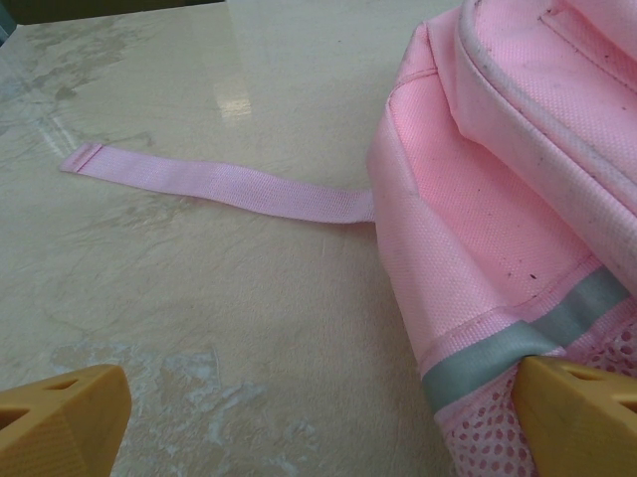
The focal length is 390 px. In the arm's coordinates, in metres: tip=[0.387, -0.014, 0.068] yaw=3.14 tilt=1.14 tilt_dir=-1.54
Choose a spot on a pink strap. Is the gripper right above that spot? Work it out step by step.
Pink strap: at (237, 186)
Spot straight below the gripper: (334, 435)
Offset right in the image ≈ -0.049 m
Offset up in the image ≈ 0.123 m
Image right, in the arm's axes = (cos(yaw), sin(yaw)) = (cos(3.14), sin(3.14)) = (-1.000, 0.002)
Image up, in the arm's axes = (-sin(yaw), cos(yaw)) = (-0.002, -1.000)
Move = offset right × image right + offset up × image up = -0.049 × (-1.000, 0.002) + 0.123 × (-0.002, -1.000) = (0.049, -0.123) m
Goal = tip + move = (0.387, -0.014) + (0.049, -0.123) = (0.436, -0.137) m
Length of the move = √(0.049² + (-0.123)²) = 0.132 m
Lined up (within 0.02 m)? 0.132 ≥ 0.02, so no
